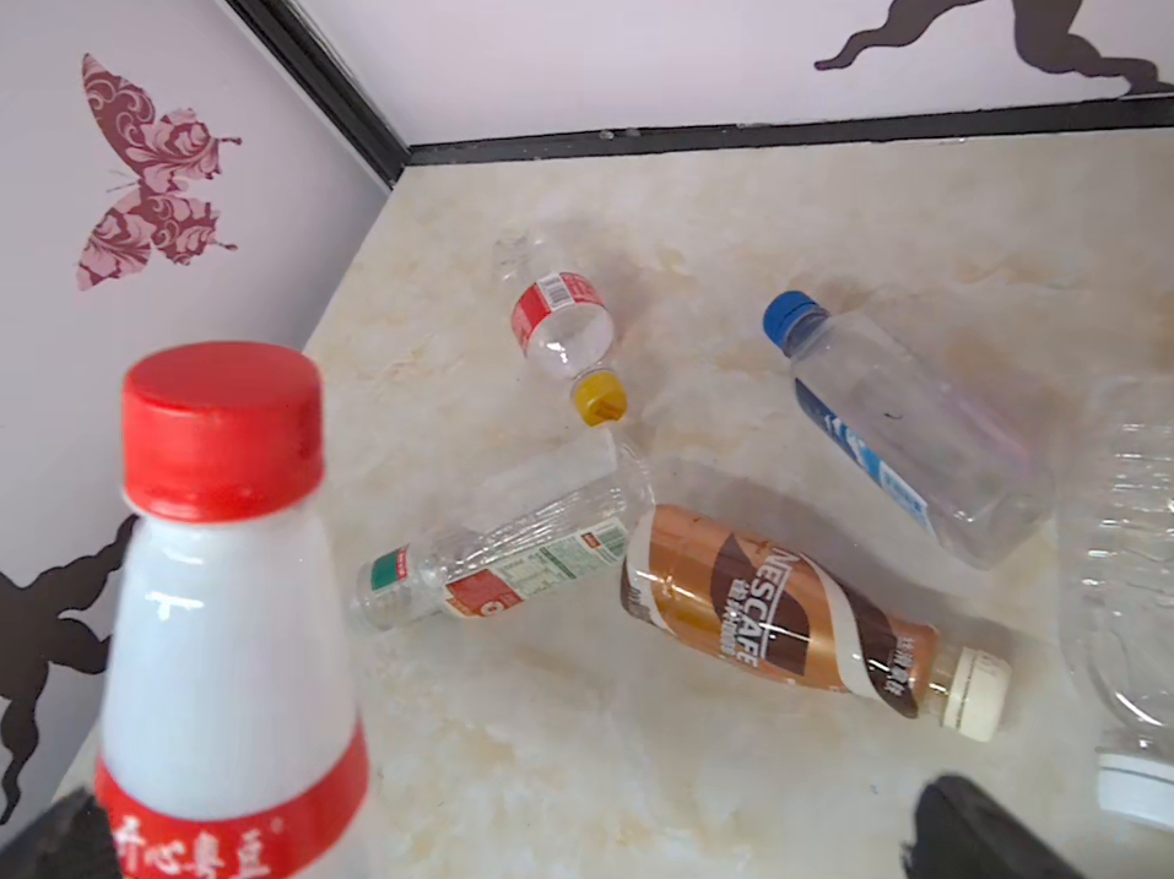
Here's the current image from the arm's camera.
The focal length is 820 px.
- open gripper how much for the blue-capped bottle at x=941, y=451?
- Probably around 55 mm.
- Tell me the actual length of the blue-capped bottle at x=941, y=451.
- 163 mm, roughly.
